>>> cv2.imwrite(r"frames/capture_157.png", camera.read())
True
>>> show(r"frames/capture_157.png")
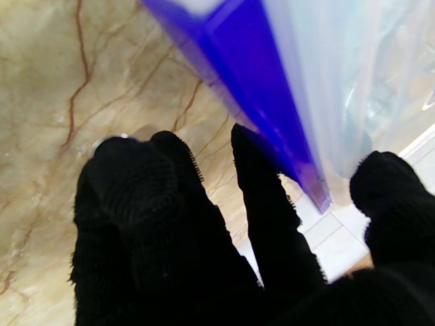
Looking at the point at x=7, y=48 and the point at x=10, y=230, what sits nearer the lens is the point at x=7, y=48.
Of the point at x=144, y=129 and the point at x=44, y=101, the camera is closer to the point at x=44, y=101.
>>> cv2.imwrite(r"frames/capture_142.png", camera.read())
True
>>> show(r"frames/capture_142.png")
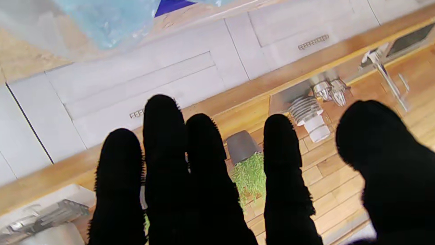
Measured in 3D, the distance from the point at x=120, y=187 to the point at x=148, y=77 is 335 mm.
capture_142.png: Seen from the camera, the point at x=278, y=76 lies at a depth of 468 mm.
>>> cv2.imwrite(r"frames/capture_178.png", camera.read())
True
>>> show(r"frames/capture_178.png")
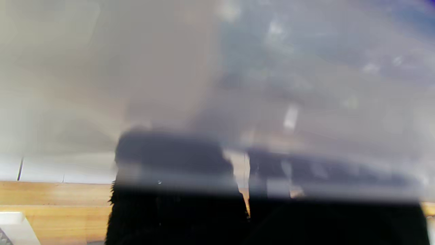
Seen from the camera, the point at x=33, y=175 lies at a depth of 251 mm.
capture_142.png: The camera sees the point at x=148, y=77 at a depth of 410 mm.
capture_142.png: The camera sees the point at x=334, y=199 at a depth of 435 mm.
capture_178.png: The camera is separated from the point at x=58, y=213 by 256 mm.
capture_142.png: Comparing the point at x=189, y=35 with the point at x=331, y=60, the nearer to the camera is the point at x=189, y=35.
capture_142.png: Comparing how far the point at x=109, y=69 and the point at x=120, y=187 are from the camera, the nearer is the point at x=120, y=187.
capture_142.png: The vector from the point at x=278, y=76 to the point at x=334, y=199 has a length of 254 mm.
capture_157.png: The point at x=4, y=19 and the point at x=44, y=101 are 28 mm apart.
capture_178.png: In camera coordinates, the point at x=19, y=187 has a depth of 244 mm.
